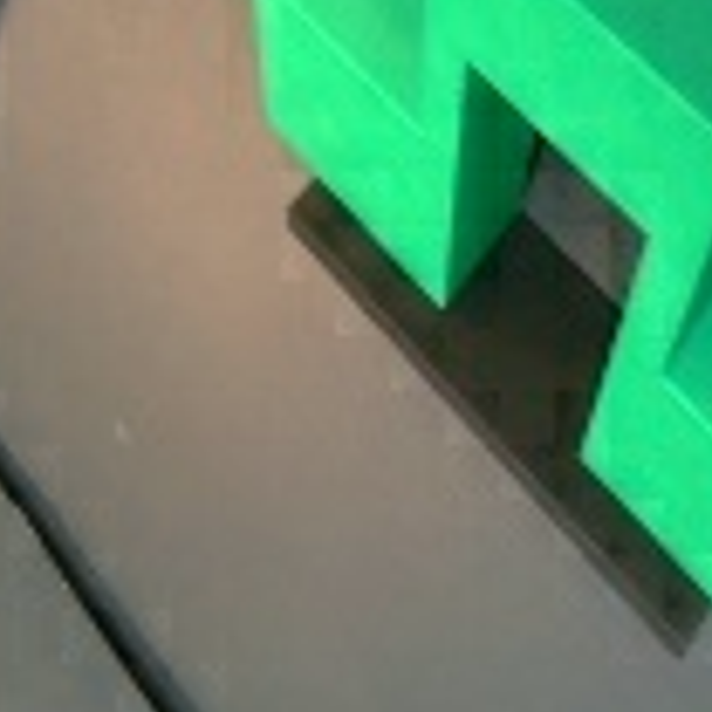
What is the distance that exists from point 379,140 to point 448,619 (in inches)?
4.59

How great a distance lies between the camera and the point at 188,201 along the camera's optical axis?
0.330m

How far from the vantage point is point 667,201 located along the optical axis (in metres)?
0.168

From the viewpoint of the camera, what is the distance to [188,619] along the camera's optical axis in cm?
35.9

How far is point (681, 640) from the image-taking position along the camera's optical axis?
0.746 ft

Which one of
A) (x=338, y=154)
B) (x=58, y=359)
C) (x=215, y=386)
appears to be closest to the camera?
(x=338, y=154)

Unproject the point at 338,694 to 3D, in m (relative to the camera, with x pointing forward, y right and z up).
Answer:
(0.330, -0.004, -0.074)

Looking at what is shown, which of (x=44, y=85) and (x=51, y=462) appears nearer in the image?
(x=44, y=85)

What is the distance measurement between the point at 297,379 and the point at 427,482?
0.046 metres

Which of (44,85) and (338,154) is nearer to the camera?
(338,154)

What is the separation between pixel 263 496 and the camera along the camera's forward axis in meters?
0.333

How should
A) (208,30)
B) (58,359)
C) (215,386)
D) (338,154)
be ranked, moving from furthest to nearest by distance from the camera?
(58,359) → (215,386) → (208,30) → (338,154)

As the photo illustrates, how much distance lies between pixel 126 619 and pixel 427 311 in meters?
0.168

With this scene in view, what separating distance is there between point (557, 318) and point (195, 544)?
147 mm

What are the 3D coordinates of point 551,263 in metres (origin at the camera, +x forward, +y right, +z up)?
(0.259, 0.048, 0.017)

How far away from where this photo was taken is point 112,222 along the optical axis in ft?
1.145

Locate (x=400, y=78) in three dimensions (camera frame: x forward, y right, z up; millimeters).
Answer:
(221, 9, 44)

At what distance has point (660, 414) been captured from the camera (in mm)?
205

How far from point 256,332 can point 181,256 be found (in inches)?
1.25

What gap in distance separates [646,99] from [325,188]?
0.120 metres

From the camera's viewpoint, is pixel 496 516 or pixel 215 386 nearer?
pixel 496 516

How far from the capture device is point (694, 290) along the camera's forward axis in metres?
0.177

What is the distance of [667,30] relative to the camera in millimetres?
156
